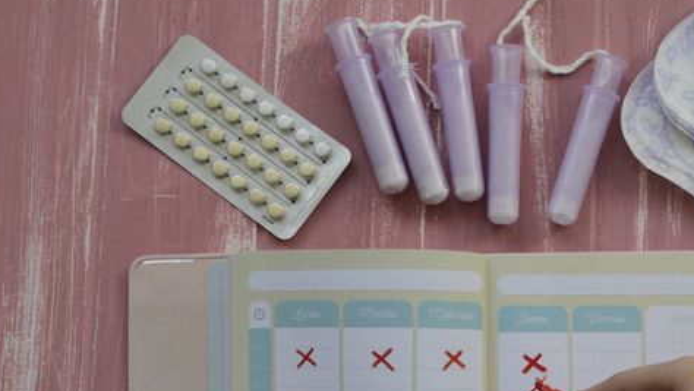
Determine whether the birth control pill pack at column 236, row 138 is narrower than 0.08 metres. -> Yep
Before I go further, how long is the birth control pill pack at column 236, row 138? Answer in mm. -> ~97 millimetres
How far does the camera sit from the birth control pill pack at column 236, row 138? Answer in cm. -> ~69.5 centimetres
